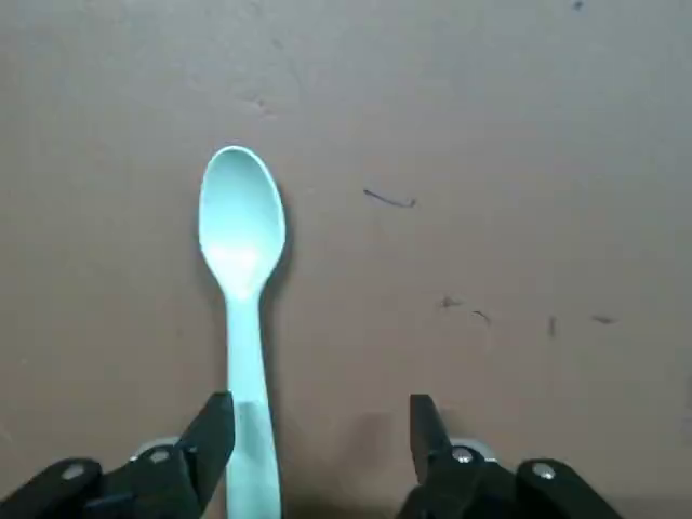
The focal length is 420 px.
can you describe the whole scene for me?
a pale green spoon lies on a plain brownish surface with its bowl pointing away from the camera. two black gripper fingers come in from the bottom edge, one on each side. the surface has a few small dark marks on it, mostly to the right of the spoon.
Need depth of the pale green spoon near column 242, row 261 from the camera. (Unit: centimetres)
Close to 15.3 centimetres.
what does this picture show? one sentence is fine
it shows a black two-fingered gripper over a marked, brownish surface with a light green spoon on it.
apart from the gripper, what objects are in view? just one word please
spoon
